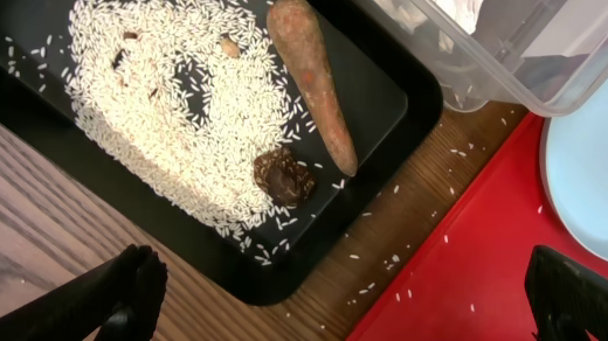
The dark chunk near (283,178) is at a depth of 0.245 m.
Edge to edge, the dark chunk near (283,178) spans 0.028 m.
The camera depth at the black tray near (387,88) is 0.277 m.
distance from the dark chunk near (283,178) to the black tray near (387,88) is roughly 0.099 m
In the real world, the longest dimension of the dark chunk near (283,178) is about 0.042 m.
